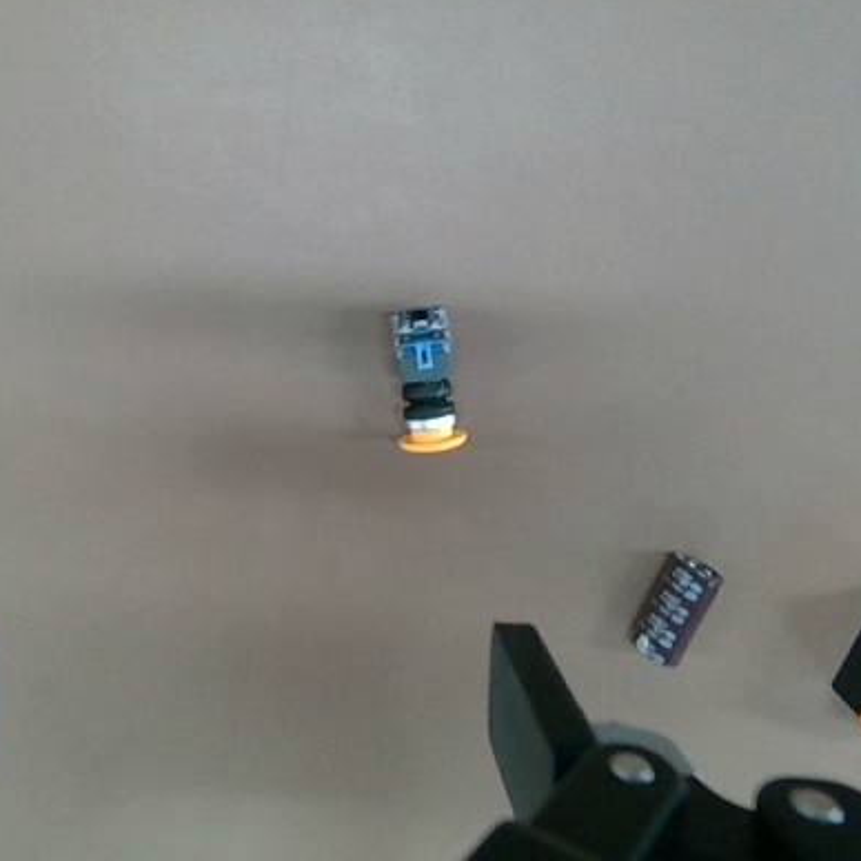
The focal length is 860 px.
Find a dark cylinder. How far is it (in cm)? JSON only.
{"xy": [677, 606], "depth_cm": 50.1}
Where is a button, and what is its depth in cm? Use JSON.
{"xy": [424, 382], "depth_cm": 48.2}
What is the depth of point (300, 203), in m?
0.494
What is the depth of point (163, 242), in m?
0.502
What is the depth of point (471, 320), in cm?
50.2
